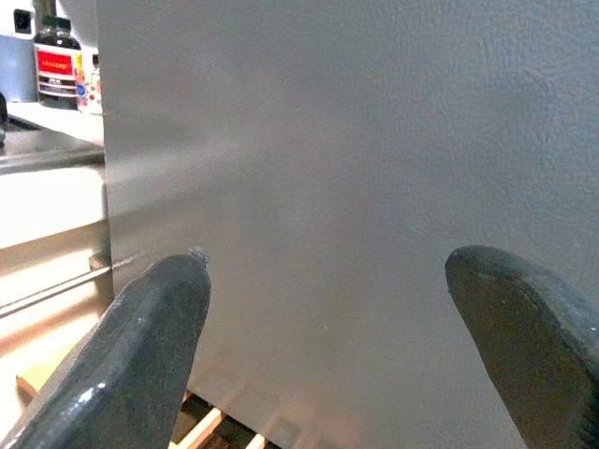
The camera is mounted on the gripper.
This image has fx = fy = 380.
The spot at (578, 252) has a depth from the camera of 6.8 inches.
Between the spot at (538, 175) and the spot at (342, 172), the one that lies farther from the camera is the spot at (342, 172).
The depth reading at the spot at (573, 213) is 6.6 inches.
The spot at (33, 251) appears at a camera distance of 12.9 inches.
